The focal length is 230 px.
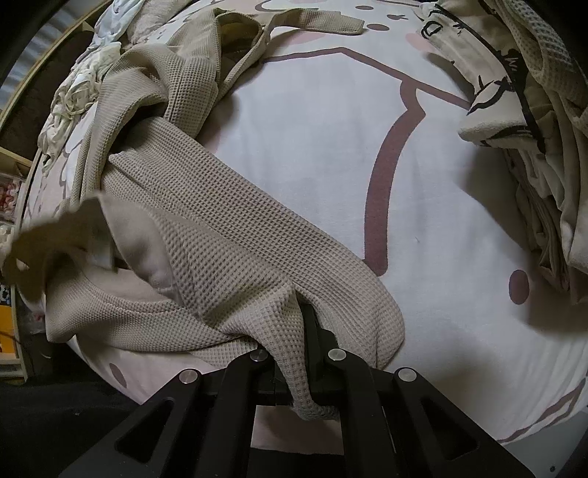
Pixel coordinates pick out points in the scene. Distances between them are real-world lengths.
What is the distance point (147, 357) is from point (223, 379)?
10.4 centimetres

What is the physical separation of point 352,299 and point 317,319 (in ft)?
0.06

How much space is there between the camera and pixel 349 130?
0.14 meters

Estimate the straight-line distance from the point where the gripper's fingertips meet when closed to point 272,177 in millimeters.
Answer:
88

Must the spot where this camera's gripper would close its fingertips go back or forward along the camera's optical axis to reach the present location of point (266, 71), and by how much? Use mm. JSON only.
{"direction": "forward", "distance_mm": 37}

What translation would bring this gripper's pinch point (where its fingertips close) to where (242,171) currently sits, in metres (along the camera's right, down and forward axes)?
(-0.039, -0.093, 0.018)

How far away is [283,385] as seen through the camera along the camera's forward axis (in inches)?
2.78

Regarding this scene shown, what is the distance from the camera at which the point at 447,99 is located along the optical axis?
12.5 centimetres

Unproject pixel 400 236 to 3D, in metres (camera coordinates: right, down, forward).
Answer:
(0.059, -0.009, 0.119)

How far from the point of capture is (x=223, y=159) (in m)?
0.15

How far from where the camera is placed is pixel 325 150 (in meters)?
0.14

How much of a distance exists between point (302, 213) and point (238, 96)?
5.36 inches

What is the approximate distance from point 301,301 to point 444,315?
8.2 centimetres

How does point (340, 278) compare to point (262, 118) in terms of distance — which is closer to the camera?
point (340, 278)

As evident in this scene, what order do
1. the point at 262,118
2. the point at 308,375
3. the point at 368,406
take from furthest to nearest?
the point at 262,118 → the point at 308,375 → the point at 368,406

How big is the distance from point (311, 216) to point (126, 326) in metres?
0.14

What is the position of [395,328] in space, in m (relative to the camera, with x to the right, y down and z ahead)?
(0.050, 0.039, 0.104)

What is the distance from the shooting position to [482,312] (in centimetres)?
9.8

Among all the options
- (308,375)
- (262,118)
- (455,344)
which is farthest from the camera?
(262,118)

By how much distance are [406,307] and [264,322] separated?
0.252 ft

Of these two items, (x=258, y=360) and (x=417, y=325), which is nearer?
(x=258, y=360)

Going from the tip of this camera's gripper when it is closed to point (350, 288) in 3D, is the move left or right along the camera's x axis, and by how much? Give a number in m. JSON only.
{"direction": "right", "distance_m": 0.025}

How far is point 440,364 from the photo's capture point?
10.0cm

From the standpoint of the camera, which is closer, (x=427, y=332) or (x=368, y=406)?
(x=368, y=406)

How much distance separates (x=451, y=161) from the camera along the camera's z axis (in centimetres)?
11.8

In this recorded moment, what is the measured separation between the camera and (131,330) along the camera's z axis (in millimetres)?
117

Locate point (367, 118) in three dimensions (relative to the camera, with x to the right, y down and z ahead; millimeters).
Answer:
(50, -96, 136)
